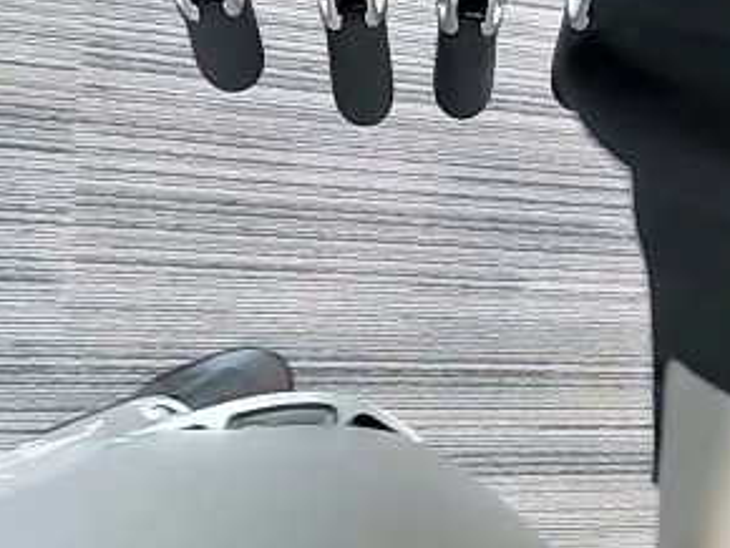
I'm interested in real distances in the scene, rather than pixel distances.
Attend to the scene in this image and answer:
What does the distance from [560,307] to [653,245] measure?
1.883ft

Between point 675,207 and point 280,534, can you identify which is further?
point 280,534

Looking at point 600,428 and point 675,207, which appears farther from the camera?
point 600,428

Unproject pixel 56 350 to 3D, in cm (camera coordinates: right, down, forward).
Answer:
(-21.1, 5.2, 58.1)

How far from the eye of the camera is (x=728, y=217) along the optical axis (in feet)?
0.20

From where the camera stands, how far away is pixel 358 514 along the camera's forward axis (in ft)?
0.32

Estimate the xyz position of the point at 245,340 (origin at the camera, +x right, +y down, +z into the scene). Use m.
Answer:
(-0.086, 0.048, 0.594)

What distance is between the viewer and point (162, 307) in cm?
59.0

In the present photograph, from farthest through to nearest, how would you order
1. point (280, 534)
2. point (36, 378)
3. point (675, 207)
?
point (36, 378)
point (280, 534)
point (675, 207)

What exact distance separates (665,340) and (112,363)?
551 millimetres

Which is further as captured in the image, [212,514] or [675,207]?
[212,514]

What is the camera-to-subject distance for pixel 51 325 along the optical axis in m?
0.58

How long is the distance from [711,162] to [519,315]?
0.57m

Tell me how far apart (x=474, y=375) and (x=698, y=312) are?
0.55 m

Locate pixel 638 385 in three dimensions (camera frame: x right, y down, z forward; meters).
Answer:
(0.226, 0.093, 0.636)

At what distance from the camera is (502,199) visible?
0.63 meters

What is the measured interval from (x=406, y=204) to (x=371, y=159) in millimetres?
45

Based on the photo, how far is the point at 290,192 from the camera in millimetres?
607

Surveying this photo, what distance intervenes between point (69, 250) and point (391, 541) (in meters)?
0.54

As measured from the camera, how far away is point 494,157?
2.071 feet

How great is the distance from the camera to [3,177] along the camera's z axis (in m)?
0.58

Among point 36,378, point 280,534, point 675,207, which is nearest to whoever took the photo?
point 675,207

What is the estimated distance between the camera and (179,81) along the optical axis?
604mm
